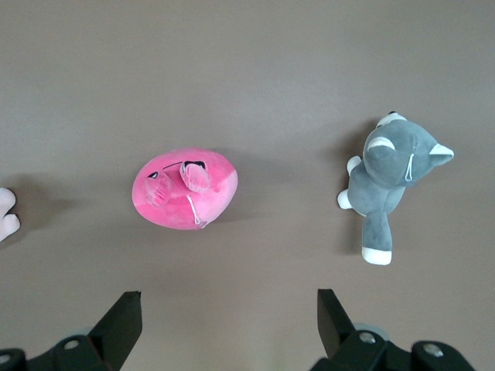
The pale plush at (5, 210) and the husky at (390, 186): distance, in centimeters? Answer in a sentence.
distance from the pale plush at (5, 210) to the husky at (390, 186) is roughly 73.7 cm
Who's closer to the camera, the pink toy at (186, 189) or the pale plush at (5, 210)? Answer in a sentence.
Looking at the pink toy at (186, 189) and the pale plush at (5, 210), what sits nearer the lens is the pink toy.
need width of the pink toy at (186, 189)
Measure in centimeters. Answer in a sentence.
Measured across, the pink toy at (186, 189) comes to 17.9 cm.
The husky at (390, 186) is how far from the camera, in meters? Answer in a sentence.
The husky at (390, 186) appears at a camera distance of 0.516 m.
